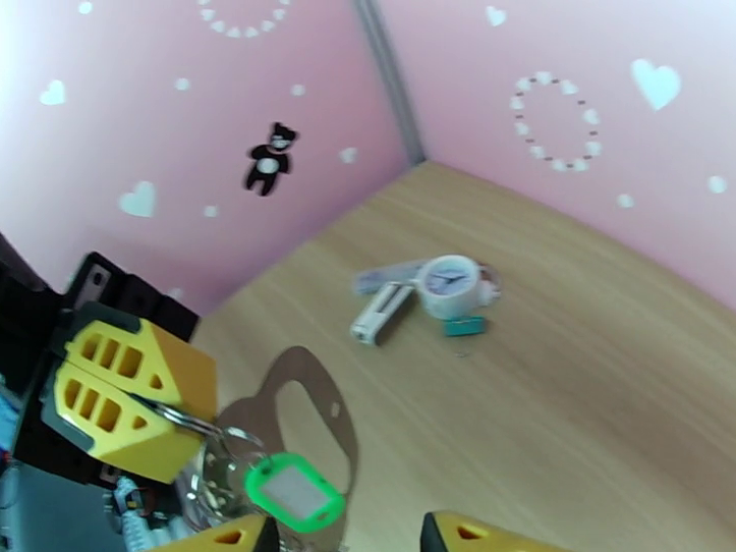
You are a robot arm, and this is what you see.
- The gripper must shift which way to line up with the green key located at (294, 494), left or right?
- left
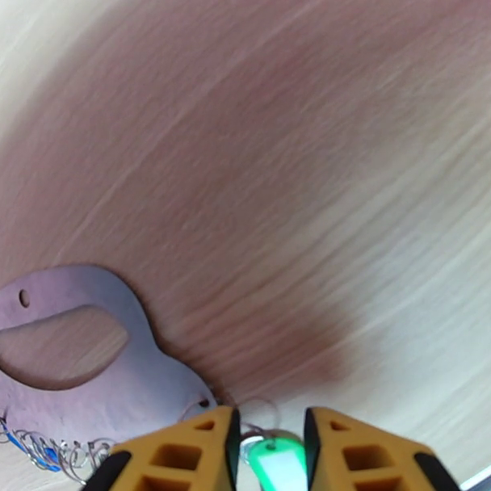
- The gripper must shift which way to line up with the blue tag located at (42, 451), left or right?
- left
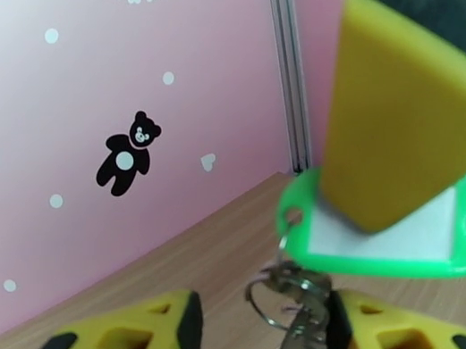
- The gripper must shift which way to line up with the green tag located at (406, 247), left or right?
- right
